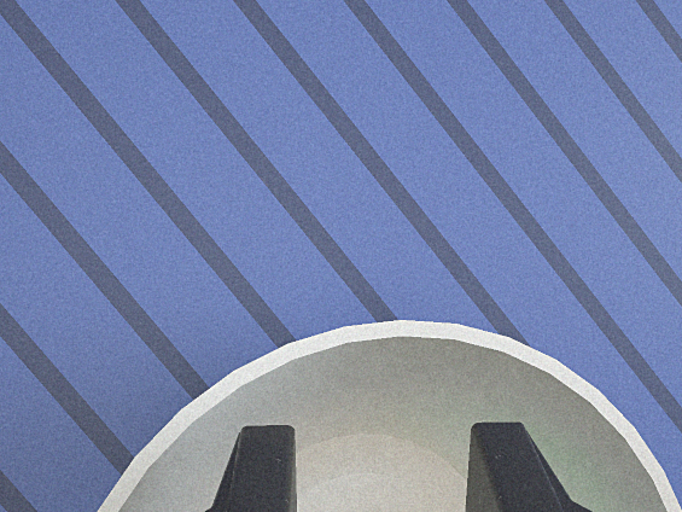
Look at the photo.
What is the current distance between the fingertips and the surface at [180, 155]? Reply in plain English. The gap is 8.7 cm.
After going 3 cm forward, am I still short of the surface at [623, 355]? Return a boolean. true
Tell me the end-effector-frame translation to the surface at [251, 387]. Reply in plain English. About 2.4 cm to the left, 0.7 cm up and 1.7 cm forward.
